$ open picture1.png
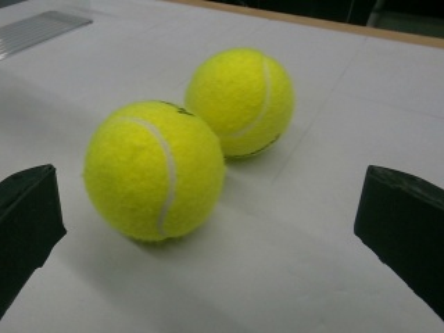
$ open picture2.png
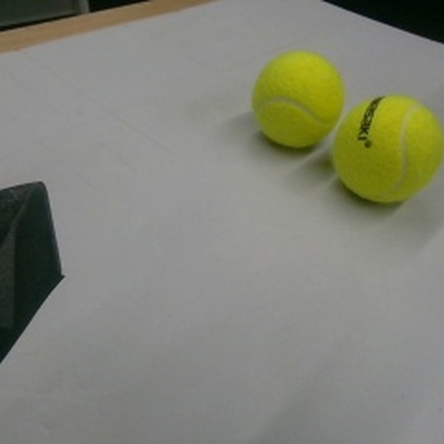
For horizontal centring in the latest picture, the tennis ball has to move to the left.
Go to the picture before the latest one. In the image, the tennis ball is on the left.
